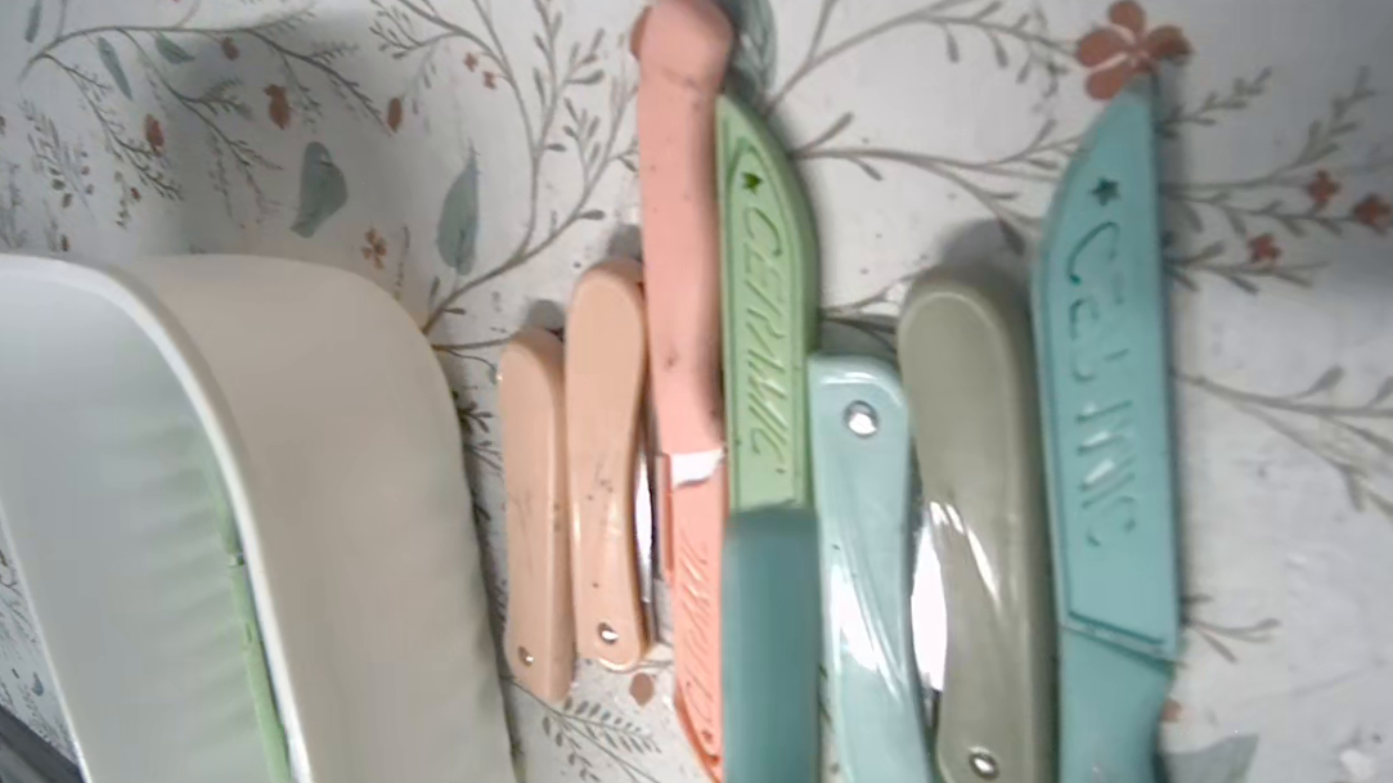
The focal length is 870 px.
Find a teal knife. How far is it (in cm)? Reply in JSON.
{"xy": [1106, 477], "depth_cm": 14.4}
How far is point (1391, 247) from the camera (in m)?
0.119
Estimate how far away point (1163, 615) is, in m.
0.144
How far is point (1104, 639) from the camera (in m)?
0.150
